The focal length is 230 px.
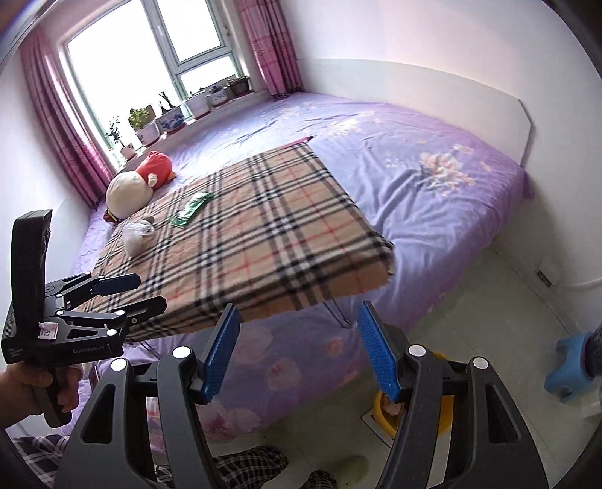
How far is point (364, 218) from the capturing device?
26.2cm

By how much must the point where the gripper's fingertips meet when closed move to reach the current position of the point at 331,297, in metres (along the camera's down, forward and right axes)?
(0.016, 0.106, 0.031)

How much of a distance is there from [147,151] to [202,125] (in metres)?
0.522

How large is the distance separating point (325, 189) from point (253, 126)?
1.407 m

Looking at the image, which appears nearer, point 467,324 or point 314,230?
point 314,230

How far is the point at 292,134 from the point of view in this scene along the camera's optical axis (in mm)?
1180

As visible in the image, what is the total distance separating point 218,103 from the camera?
5.290ft

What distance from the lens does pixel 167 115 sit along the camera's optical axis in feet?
4.551

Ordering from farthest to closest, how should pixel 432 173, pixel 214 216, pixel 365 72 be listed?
pixel 365 72, pixel 432 173, pixel 214 216

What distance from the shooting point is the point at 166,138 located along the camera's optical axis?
4.974 ft

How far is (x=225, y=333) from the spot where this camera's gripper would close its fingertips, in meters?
0.048

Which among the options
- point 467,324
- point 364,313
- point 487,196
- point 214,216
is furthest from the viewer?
point 467,324

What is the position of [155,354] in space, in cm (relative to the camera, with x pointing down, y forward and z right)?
(29.6, 49.8, -40.1)

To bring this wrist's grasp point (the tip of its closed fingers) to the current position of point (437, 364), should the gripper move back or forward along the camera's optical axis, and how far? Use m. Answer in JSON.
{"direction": "back", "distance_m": 0.063}

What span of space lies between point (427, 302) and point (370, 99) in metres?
1.292

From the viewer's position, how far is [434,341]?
774mm

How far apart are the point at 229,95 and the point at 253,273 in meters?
2.013

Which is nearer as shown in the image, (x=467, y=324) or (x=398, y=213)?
(x=398, y=213)

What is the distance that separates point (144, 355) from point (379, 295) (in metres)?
0.641

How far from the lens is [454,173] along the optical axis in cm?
65.2

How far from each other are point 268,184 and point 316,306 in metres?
0.272

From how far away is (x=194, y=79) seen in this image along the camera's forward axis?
4.801 ft

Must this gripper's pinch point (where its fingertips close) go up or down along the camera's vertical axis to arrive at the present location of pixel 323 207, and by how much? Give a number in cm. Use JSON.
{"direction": "up", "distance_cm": 8.7}

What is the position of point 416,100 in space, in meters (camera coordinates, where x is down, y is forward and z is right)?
(-0.765, 0.921, 0.604)

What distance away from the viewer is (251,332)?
0.472 meters

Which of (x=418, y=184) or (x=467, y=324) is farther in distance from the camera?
(x=467, y=324)

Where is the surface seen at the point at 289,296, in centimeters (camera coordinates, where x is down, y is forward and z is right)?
(5.1, 23.4, -1.1)
